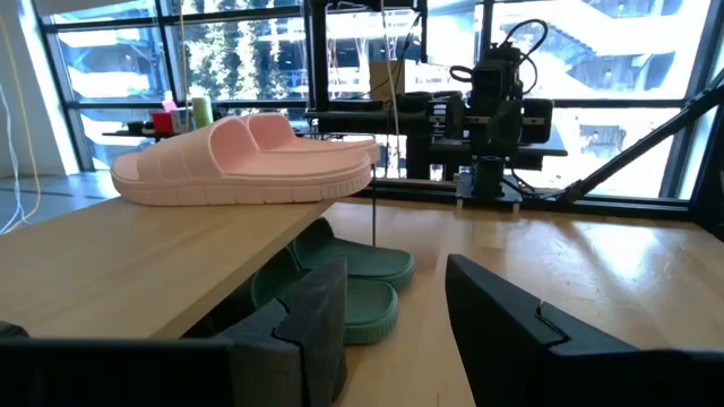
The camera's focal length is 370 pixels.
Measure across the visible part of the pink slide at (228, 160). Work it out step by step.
Real size: about 22.2 cm
Edges: (113, 164), (367, 157)
Size in the image = sqrt((367 - 113)^2 + (164 - 157)^2) = 254 px
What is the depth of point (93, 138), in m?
3.446
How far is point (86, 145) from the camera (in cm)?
346.7
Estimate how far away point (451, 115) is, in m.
0.572
